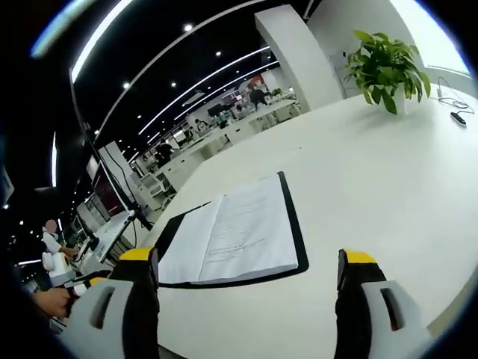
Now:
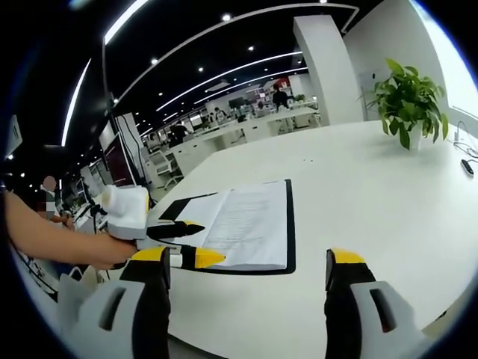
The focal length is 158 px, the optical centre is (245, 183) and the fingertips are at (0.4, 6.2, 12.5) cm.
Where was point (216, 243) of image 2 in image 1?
[218, 254]
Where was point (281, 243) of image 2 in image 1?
[286, 241]
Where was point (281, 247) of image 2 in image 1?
[287, 245]
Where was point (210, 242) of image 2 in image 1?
[211, 255]
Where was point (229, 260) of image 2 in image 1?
[234, 270]
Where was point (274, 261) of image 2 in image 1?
[283, 262]
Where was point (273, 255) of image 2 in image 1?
[280, 255]
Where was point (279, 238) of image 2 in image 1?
[283, 235]
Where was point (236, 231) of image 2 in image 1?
[236, 237]
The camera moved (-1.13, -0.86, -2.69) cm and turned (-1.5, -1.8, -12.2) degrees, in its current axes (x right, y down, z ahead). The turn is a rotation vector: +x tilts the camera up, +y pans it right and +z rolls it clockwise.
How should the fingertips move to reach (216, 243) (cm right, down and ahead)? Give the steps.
In image 1: (218, 254)
Lens distortion: small
Corrected for the turn = (218, 254) rotated by (1.5, 1.8, 12.2) degrees = (210, 242)
Parallax in x = 210 - 216 = -6 px, too small to triangulate
Estimated depth ≈ 32.3 cm
Right of the camera ≈ -6.2 cm
Down from the camera ≈ 13.2 cm
Offset = (right, down, depth) - fingertips = (-6.2, 13.2, 32.3) - (0.4, 6.2, 12.5) = (-6.6, 7.0, 19.8) cm
Between the fingers? no
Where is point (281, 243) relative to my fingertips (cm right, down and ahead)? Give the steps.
In image 1: (286, 241)
Lens distortion: small
Corrected for the turn = (286, 241) rotated by (1.5, 1.8, 12.2) degrees = (278, 245)
Parallax in x = 278 - 281 = -3 px, too small to triangulate
Estimated depth ≈ 26.8 cm
Right of the camera ≈ 6.5 cm
Down from the camera ≈ 11.0 cm
Offset = (right, down, depth) - fingertips = (6.5, 11.0, 26.8) - (0.4, 6.2, 12.5) = (6.1, 4.8, 14.3) cm
Between the fingers? no
